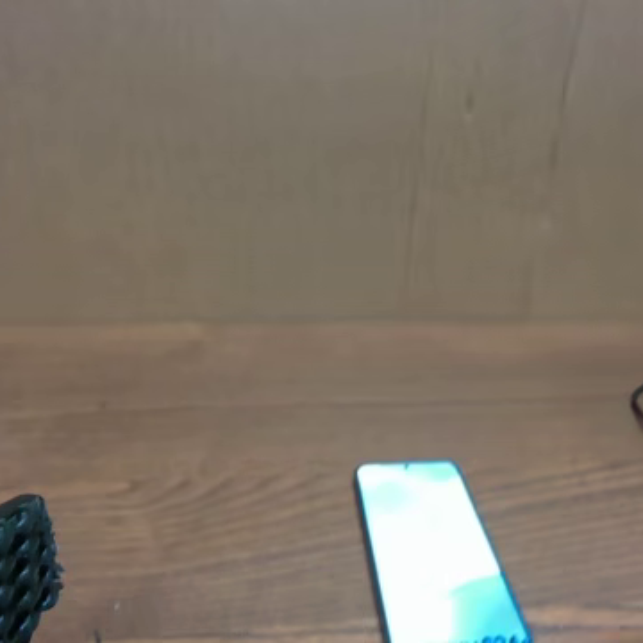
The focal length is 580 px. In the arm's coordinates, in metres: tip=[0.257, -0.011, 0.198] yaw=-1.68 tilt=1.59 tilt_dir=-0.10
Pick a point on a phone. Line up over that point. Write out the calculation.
Phone: pixel (447, 604)
Going straight down, the gripper lands: below the image
Offset right in the image ≈ 0.075 m
Offset up in the image ≈ 0.149 m
Image right, in the arm's axes = (cos(yaw), sin(yaw)) = (cos(-1.68), sin(-1.68)) = (-0.109, -0.994)
Image up, in the arm's axes = (-sin(yaw), cos(yaw)) = (0.994, -0.109)
Move = offset right × image right + offset up × image up = 0.075 × (-0.109, -0.994) + 0.149 × (0.994, -0.109) = (0.140, -0.091) m
Goal = tip + move = (0.257, -0.011) + (0.140, -0.091) = (0.397, -0.102) m
Length of the move = √(0.140² + (-0.091)²) = 0.167 m
Lined up before the move (within 0.02 m)? 0.167 ≥ 0.02, so no
